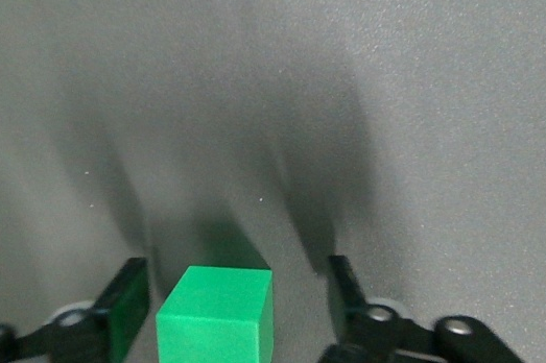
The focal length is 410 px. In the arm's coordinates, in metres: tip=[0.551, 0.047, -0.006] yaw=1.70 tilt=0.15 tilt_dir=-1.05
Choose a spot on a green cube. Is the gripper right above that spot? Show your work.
Green cube: pixel (214, 330)
Going straight down, the gripper lands at: (238, 290)
Gap right in the image: about 0.000 m
Gap up in the image: about 0.006 m (as if seen from straight overhead; perspective puts the point's pixel below the landing spot)
Image right, in the arm's axes = (cos(yaw), sin(yaw)) = (cos(1.70), sin(1.70)) = (-0.129, 0.992)
Image up, in the arm's axes = (-sin(yaw), cos(yaw)) = (-0.992, -0.129)
Move = gap right * image right + gap up * image up = 0.000 * (-0.129, 0.992) + 0.006 * (-0.992, -0.129) = (-0.006, -0.001) m
Goal = tip + move = (0.551, 0.047) + (-0.006, -0.001) = (0.545, 0.046) m
Length of the move = sqrt((-0.006)^2 + (-0.001)^2) = 0.006 m
Lined up (within 0.02 m)? 0.006 < 0.02, so yes
